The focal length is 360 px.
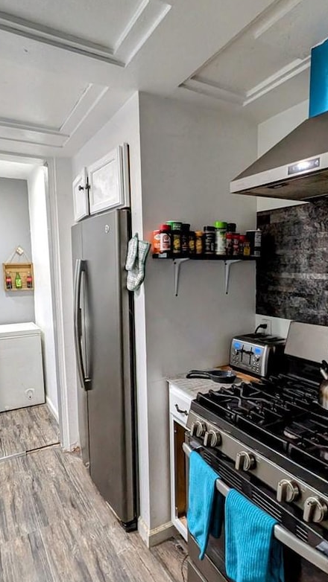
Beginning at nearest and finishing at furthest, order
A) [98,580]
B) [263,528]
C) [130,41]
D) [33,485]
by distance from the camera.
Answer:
[263,528]
[130,41]
[98,580]
[33,485]

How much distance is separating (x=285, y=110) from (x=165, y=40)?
91cm

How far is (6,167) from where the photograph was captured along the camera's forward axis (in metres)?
3.75

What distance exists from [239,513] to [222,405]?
40cm

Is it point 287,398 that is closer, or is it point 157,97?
point 287,398

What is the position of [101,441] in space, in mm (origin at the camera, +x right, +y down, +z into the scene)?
(-387, 943, 2194)

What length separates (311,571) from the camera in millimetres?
926

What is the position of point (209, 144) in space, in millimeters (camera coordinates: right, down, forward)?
(255, -805, 2008)

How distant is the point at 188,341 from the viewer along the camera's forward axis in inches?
77.7

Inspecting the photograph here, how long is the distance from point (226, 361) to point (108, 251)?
942mm

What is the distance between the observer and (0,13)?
51.2 inches

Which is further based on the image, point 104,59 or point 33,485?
point 33,485

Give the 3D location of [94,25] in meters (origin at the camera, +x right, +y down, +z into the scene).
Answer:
(-0.25, -0.96, 1.36)

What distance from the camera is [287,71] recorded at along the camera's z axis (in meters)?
1.61

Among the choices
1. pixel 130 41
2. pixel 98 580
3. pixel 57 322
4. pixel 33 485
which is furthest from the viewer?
pixel 57 322

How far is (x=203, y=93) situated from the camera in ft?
5.97

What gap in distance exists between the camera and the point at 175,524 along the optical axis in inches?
73.1

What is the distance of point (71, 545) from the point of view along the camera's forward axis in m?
1.94

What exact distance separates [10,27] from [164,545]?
2.47m

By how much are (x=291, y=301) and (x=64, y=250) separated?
181 centimetres

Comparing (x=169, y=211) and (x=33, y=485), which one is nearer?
(x=169, y=211)

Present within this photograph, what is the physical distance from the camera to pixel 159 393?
6.16ft

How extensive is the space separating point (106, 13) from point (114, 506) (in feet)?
7.78
